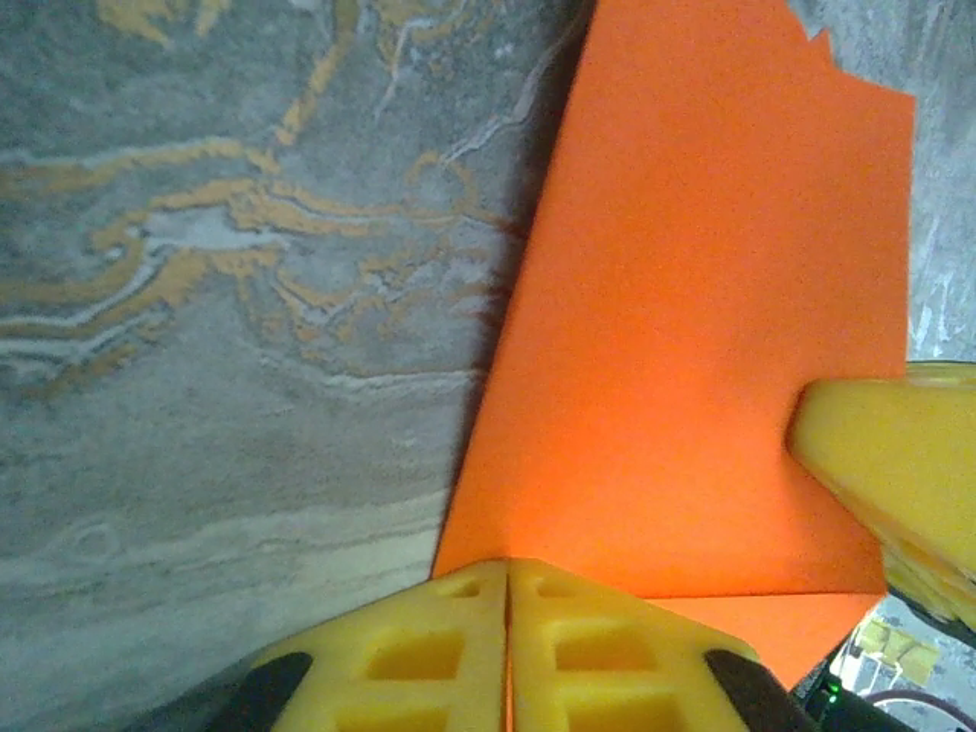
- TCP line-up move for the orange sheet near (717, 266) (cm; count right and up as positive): [3.5, 4.4]
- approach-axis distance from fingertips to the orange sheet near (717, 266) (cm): 2.7
